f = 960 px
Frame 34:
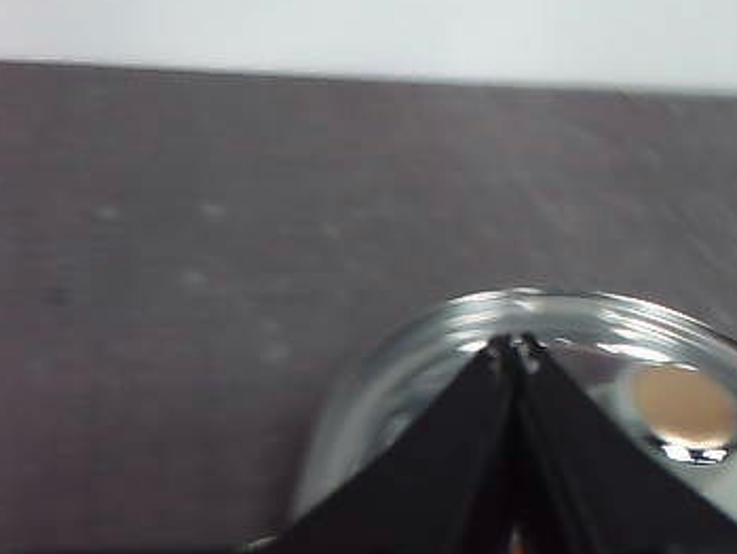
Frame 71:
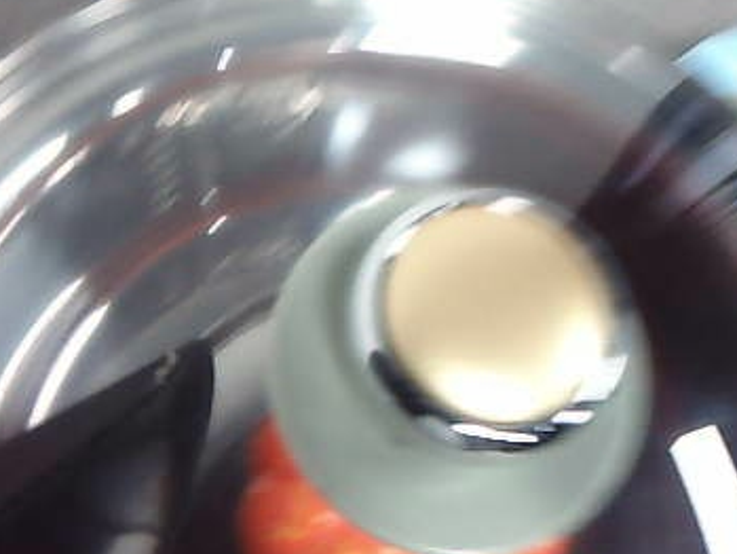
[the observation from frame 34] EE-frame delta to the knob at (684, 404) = 2 in right; 4 in down; 6 in forward
